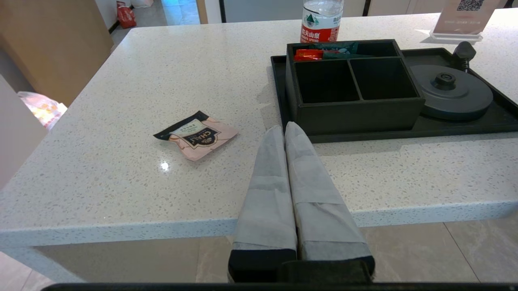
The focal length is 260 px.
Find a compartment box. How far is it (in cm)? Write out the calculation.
Pixel: (355, 95)
Endpoints: (353, 58), (356, 132)
Span in pixels = √((356 − 353)² + (132 − 58)²) = 74 px
True span ≈ 9.9 cm
Depth = focal length × true span / span in pixels = 260 × 9.9 / 74 = 34.8 cm
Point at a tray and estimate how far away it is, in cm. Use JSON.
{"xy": [499, 120], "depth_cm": 38.5}
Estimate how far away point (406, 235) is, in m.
1.15
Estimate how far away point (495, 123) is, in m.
0.38
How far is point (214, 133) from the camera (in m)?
0.38
